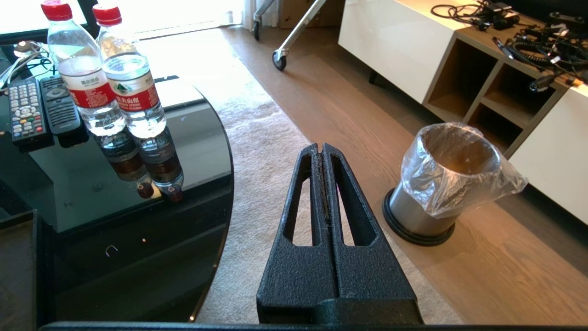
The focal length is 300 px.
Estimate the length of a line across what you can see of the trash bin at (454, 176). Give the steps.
Real size ≈ 36.6 cm
Edge pixels: (396, 234), (489, 142)
Apparent size = √((489 - 396)² + (234 - 142)²) = 131 px
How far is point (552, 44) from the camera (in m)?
0.897
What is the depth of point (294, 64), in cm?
164.4
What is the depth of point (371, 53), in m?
1.391
